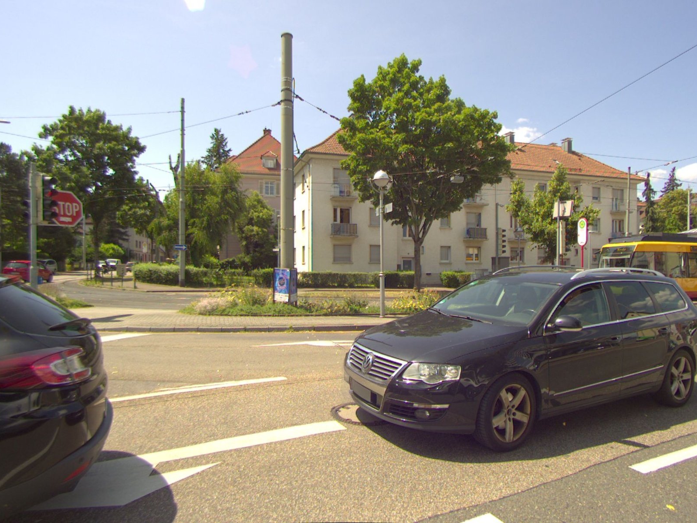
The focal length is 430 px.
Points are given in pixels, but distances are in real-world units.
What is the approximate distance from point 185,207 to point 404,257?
17.8 metres

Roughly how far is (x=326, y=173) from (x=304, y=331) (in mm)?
25819

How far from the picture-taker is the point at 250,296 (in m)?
11.8

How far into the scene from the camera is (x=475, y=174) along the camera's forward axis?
23.9 meters

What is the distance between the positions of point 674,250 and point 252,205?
35.3 meters

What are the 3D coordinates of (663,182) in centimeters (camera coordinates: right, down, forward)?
(5551, -1334, 7559)

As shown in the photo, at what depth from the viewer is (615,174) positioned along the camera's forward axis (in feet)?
137

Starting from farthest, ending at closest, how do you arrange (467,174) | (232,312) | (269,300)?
(467,174)
(269,300)
(232,312)

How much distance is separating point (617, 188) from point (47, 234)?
60.8 meters

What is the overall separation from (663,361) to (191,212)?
29.3 metres

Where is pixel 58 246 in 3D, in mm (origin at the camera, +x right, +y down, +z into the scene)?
(-40737, -1964, 60338)

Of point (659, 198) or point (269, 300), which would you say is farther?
point (659, 198)

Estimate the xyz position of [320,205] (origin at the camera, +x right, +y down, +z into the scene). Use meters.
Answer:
(-2.22, -4.15, 33.54)

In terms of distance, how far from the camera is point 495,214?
38461 millimetres

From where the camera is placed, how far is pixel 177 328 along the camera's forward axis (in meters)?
9.29

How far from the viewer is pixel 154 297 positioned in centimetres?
1808

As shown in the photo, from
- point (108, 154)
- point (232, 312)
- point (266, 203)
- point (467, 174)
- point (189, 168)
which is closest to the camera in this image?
point (232, 312)

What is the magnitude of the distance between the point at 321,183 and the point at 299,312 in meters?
23.6

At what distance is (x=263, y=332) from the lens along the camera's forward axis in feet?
29.7

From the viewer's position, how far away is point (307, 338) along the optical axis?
8316 mm

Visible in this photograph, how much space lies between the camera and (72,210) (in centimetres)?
1143

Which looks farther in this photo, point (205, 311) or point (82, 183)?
point (82, 183)

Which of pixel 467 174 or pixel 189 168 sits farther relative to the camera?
pixel 189 168
